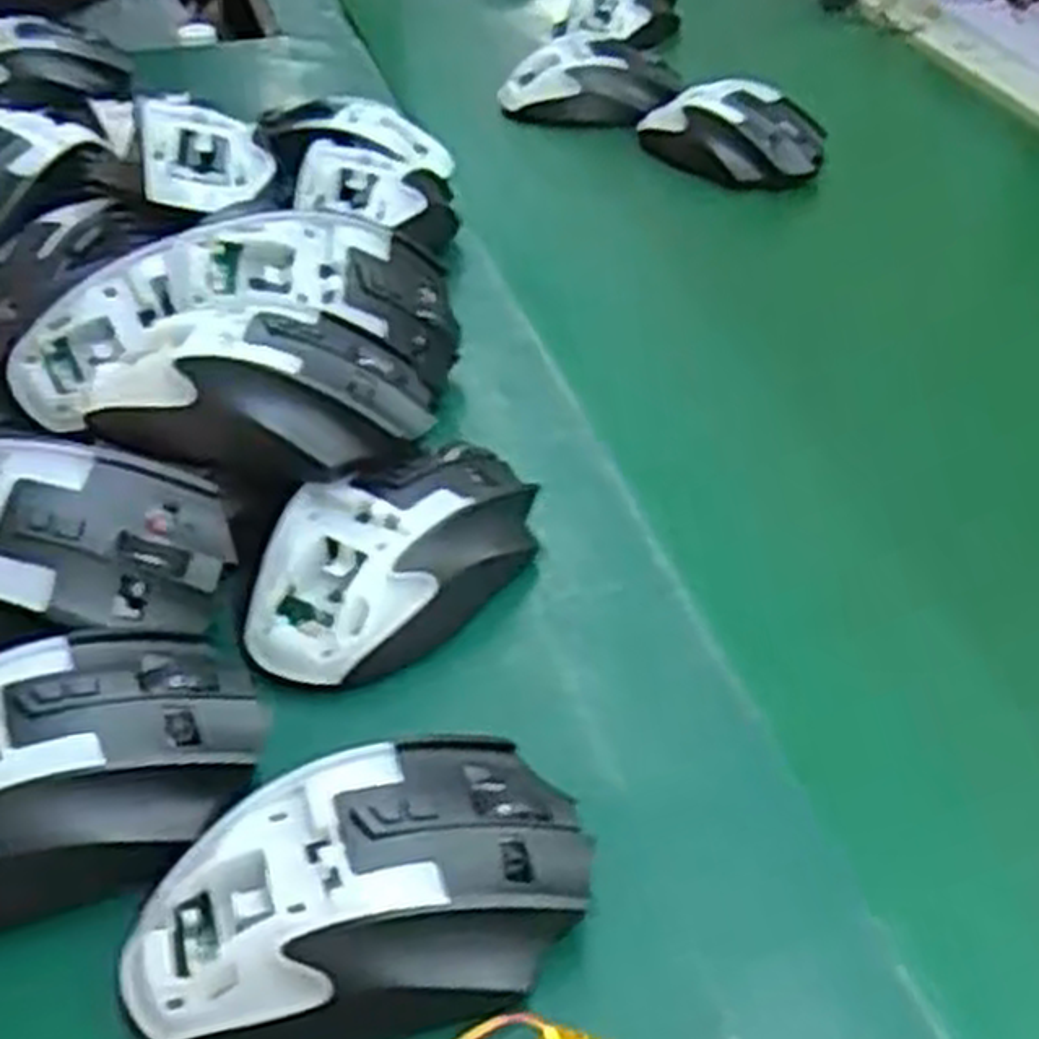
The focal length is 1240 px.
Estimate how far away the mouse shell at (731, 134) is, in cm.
74.5
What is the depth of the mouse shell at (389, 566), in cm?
42.4
